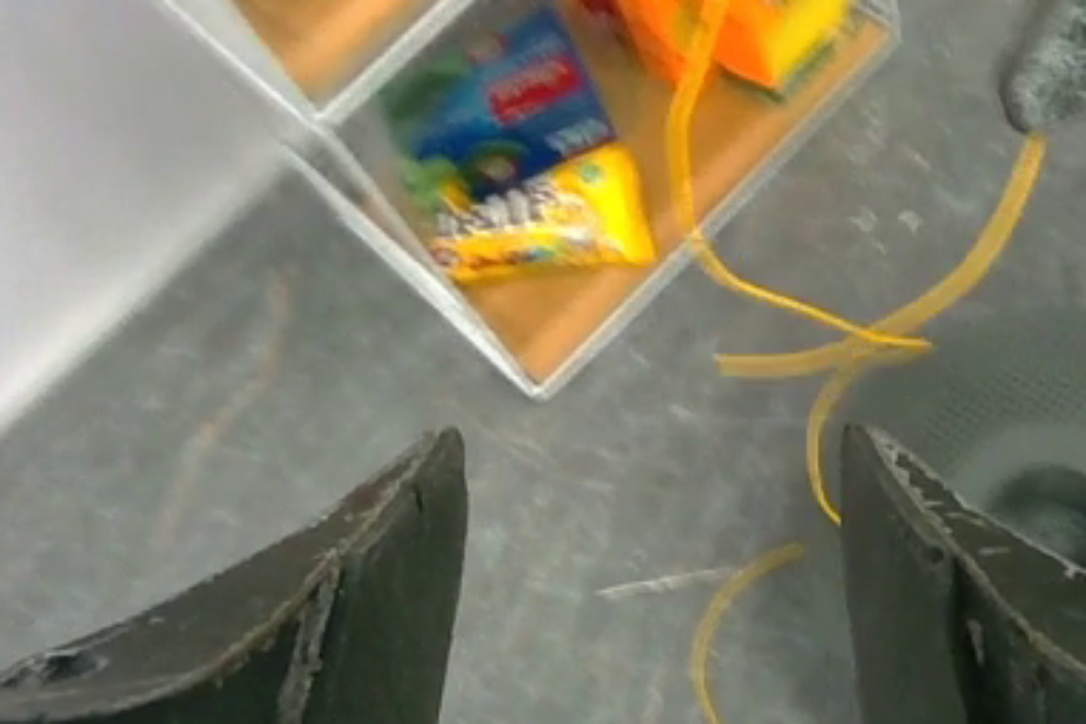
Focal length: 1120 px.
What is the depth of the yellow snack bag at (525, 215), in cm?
62.1
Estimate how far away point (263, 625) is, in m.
0.082
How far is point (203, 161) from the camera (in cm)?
72.2
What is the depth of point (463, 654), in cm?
55.2
